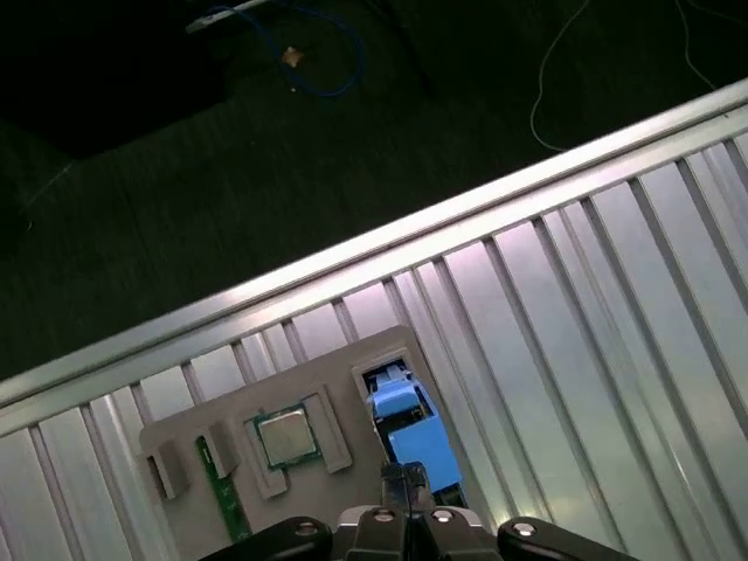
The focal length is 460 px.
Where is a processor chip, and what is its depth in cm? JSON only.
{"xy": [284, 431], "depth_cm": 30.8}
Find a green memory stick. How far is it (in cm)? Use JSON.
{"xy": [224, 490], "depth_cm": 30.2}
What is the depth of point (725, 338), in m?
0.332
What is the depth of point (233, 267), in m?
1.158
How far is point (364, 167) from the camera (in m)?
1.182
